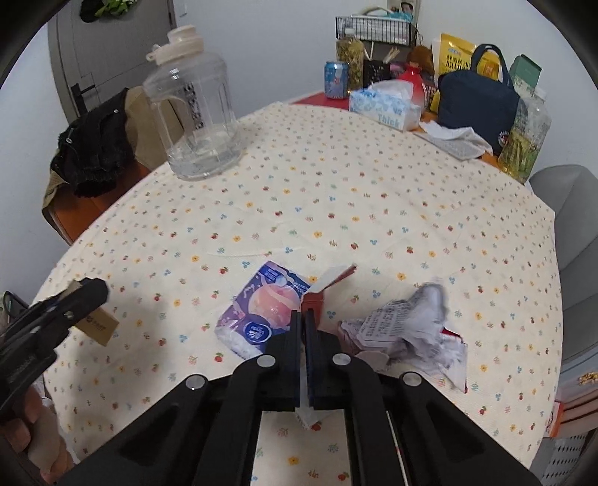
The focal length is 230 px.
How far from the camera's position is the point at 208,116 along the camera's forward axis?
243mm

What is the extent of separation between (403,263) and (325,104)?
1.616ft

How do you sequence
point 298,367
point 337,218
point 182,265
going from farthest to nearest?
1. point 337,218
2. point 182,265
3. point 298,367

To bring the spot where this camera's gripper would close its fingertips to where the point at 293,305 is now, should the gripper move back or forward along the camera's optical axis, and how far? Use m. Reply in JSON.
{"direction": "forward", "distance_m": 0.033}

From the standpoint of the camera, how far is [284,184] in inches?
10.85

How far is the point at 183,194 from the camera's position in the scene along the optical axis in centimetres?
28.3

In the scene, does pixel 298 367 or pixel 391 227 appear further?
pixel 391 227

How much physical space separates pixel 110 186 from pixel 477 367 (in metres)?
0.769

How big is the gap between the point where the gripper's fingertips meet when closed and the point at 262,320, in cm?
3.9

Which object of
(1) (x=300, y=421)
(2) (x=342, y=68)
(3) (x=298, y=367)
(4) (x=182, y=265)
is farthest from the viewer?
(2) (x=342, y=68)

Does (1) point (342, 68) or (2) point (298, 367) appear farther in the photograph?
(1) point (342, 68)

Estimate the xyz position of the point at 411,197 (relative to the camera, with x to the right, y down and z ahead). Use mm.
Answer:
(140, -73, 256)

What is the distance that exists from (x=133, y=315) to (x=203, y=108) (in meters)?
0.255

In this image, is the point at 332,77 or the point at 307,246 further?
the point at 332,77

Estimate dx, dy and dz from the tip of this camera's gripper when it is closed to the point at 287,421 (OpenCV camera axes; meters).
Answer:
(-0.009, 0.078, 0.000)

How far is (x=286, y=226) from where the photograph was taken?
0.766ft

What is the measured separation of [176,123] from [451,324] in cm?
38.3

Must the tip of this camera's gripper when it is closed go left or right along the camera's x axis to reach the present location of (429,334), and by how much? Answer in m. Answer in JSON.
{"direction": "right", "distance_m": 0.075}

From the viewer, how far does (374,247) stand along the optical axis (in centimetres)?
21.3

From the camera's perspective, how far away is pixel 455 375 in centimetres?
13.0

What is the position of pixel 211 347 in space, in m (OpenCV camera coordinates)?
(-0.070, 0.072, 0.163)

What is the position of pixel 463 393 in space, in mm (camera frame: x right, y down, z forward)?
(132, 110, 124)

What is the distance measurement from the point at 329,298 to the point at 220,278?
0.325 feet

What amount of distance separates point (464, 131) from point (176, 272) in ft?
1.950

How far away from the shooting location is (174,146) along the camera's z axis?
0.266m

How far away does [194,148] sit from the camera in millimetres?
270

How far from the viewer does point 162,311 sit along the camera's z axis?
0.592ft
